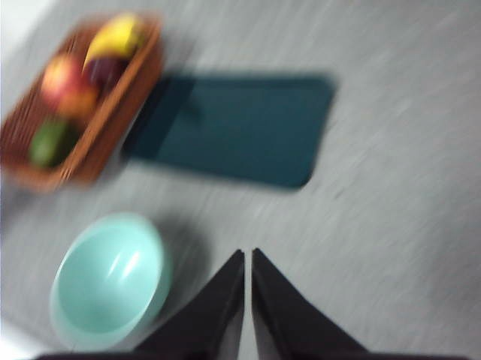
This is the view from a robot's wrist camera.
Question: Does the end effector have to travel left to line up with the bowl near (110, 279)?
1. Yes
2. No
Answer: 1.

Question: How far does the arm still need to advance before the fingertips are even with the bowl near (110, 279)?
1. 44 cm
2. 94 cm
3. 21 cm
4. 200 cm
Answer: 3.

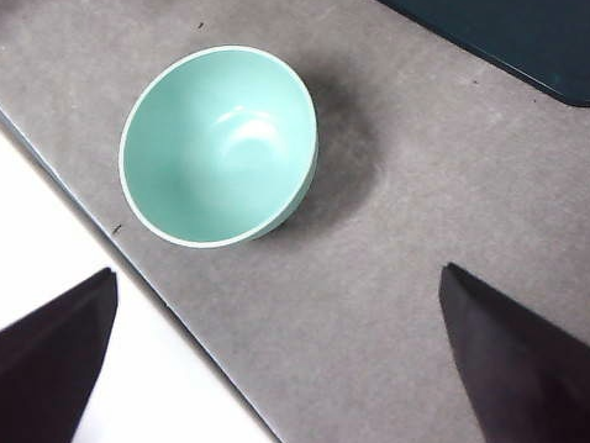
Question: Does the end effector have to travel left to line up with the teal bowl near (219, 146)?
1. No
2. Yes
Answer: 2.

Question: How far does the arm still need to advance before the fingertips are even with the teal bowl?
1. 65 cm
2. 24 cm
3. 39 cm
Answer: 2.

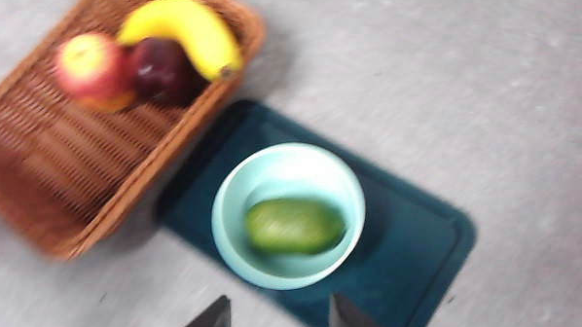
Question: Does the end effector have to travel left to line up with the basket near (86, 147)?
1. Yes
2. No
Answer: 1.

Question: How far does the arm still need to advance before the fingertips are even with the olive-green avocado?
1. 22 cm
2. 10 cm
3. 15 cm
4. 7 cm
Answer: 1.

